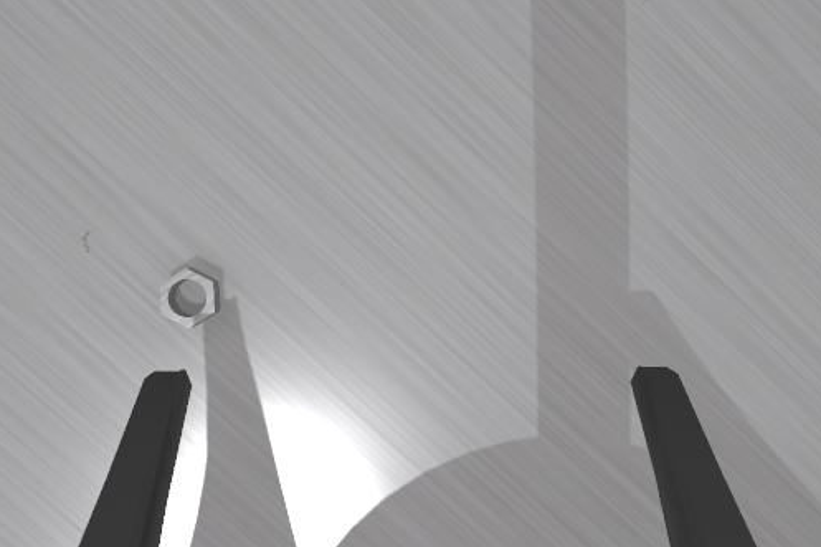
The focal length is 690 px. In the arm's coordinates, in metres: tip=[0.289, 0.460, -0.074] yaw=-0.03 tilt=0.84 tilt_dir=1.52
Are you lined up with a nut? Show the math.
Nut: pixel (170, 298)
Going straight down, the gripper lands at: (405, 356)
Offset right in the picture ≈ -0.043 m
Offset up in the picture ≈ 0.012 m
Picture right, in the arm's axes = (cos(yaw), sin(yaw)) = (cos(-0.03), sin(-0.03)) = (1.000, -0.030)
Picture up, in the arm's axes = (-sin(yaw), cos(yaw)) = (0.030, 1.000)
Move = offset right × picture right + offset up × picture up = -0.043 × (1.000, -0.030) + 0.012 × (0.030, 1.000) = (-0.043, 0.013) m
New position = tip + move = (0.289, 0.460) + (-0.043, 0.013) = (0.246, 0.473) m
Distance to move = √((-0.043)² + 0.013²) = 0.045 m
Lined up (within 0.02 m)? 0.045 ≥ 0.02, so no
